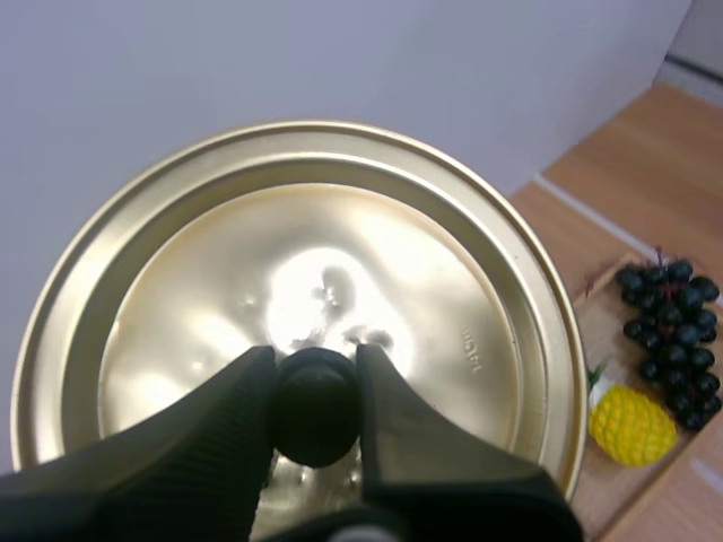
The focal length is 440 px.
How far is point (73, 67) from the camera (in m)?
0.18
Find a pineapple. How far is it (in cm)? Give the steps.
Location: (630, 428)
Endpoints: (603, 450), (643, 395)
Span in pixels = √((643 - 603)² + (450 - 395)²) = 68 px
Actual span ≈ 6.1 cm
Distance from the camera = focal length × actual span / span in pixels = 440 × 6.1 / 68 = 39.5 cm
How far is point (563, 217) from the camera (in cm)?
57.0
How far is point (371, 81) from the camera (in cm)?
28.6
